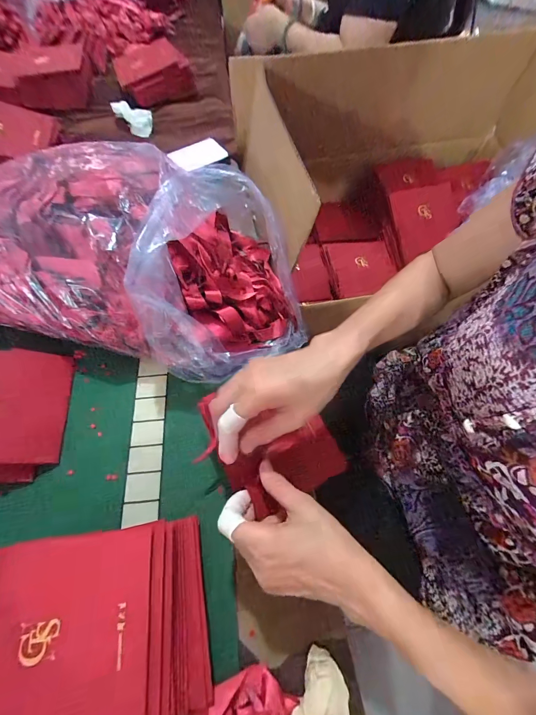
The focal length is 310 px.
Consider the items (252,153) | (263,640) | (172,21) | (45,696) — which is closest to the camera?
(45,696)

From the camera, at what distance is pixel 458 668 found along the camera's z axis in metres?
0.217

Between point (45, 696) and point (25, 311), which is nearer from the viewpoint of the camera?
point (45, 696)

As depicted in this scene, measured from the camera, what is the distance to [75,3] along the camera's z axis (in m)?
0.947

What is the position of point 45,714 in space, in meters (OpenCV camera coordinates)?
(-0.159, 0.256, 0.224)

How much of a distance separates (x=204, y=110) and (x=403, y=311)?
0.679 m

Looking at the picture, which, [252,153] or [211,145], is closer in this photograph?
[252,153]

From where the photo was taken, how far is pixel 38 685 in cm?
23.4

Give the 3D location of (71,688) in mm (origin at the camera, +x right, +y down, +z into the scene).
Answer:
(-145, 244, 230)

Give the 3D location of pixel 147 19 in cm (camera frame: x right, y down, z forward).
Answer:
(-37.3, -104.8, 97.1)

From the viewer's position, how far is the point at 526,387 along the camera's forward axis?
0.217 metres

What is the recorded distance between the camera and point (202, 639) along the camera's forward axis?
0.284 m

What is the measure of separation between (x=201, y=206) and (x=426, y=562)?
1.715ft

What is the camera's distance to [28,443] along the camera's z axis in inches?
14.56

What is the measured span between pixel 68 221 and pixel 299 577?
0.443 m

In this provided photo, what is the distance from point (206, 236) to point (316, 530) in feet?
1.144

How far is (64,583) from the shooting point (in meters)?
0.264

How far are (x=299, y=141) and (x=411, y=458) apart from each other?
0.583 metres

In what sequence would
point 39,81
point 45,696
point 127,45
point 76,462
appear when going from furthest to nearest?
point 127,45 > point 39,81 > point 76,462 > point 45,696

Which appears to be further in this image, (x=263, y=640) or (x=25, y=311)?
(x=25, y=311)

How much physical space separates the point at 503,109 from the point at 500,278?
656mm

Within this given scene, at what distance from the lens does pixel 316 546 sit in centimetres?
24.5

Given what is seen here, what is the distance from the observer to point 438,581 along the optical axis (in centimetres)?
38.6
